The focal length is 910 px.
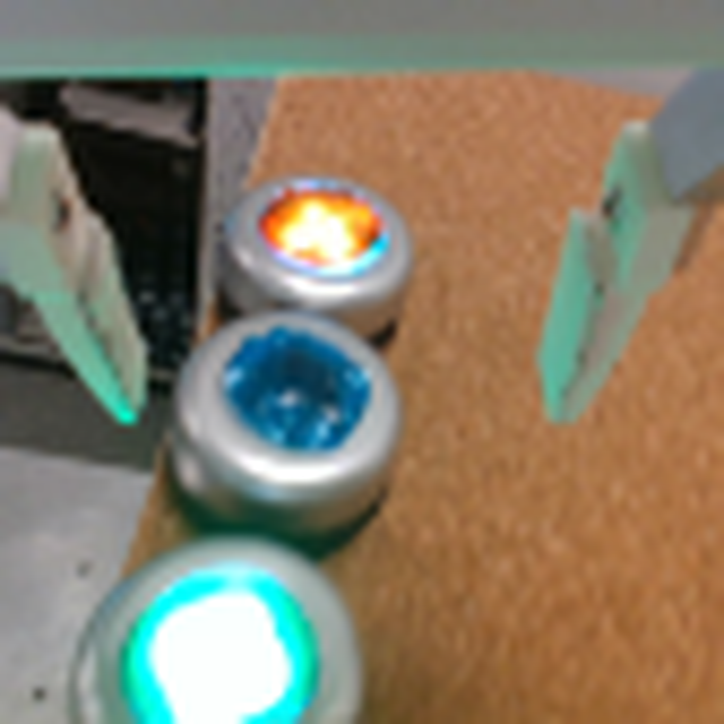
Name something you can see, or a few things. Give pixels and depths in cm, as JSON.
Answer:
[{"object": "blue cap", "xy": [297, 418], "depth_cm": 25.4}, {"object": "red light", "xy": [323, 228], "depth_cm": 31.0}]

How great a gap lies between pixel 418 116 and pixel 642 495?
224 mm

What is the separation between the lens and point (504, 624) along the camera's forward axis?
0.27m

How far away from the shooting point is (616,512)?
1.008 ft

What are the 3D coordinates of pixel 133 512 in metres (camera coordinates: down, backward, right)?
(0.127, -0.773, -0.201)

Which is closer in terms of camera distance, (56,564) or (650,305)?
(650,305)

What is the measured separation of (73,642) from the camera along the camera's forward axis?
27.26 inches

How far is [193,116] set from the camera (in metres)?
1.69

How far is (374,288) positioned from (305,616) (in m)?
0.12

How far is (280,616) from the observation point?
0.759 ft

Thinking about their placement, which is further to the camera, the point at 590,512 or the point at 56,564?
the point at 56,564

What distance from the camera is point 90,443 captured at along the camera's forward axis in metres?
1.89

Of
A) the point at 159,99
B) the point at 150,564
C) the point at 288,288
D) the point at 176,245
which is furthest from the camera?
the point at 176,245

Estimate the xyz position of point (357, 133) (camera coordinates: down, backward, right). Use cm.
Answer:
(-10.8, -42.6, -0.6)

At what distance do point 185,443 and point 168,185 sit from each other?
5.214ft

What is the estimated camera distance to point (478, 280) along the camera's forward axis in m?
0.37

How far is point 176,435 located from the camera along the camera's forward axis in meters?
0.26

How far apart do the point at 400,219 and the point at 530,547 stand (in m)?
0.12
